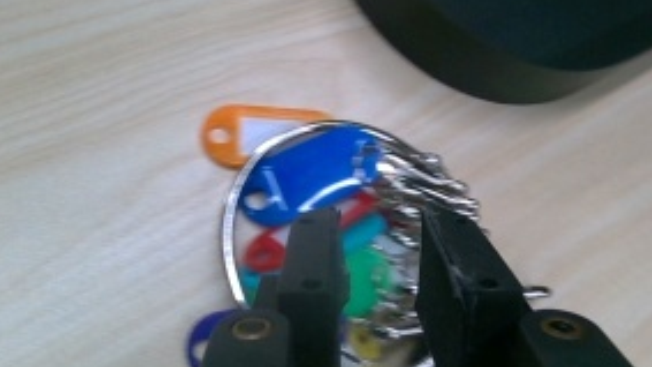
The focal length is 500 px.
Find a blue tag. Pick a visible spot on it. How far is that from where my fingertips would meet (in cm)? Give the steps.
Where the fingertips would meet: pixel (374, 250), depth ≈ 11.4 cm
Blue tag: pixel (305, 176), depth ≈ 15.9 cm
Ahead = object depth − fingertip depth = 15.9 − 11.4 = 4.5 cm
Right of the fingertips ≈ -1.8 cm
Down from the fingertips ≈ -2.0 cm
Total distance = √(ahead² + right² + down²) = √(4.5² + (-1.8)² + (-2.0)²) = 5.2 cm
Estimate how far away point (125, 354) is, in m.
0.143
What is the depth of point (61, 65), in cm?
15.7
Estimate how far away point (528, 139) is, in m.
0.203
